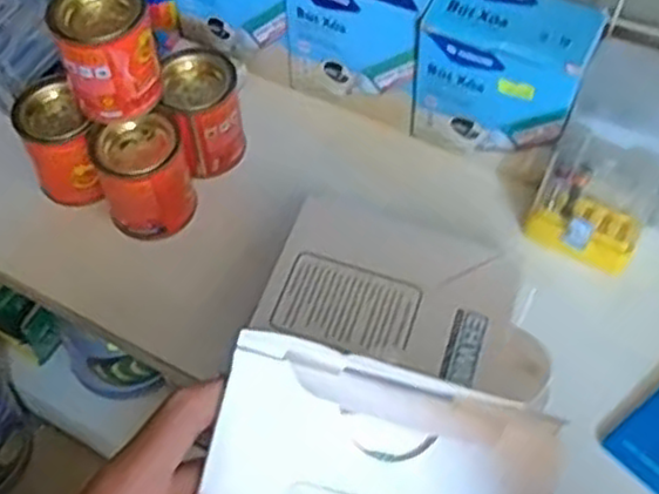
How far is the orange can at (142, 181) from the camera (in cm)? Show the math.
Edges: (128, 119), (163, 237)
Actual span ≈ 7.5 cm
Span in the image = √((163 - 128)² + (237 - 119)²) = 123 px
Focal length ≈ 830 px
Depth = focal length × actual span / span in the image = 830 × 7.5 / 123 = 50.6 cm
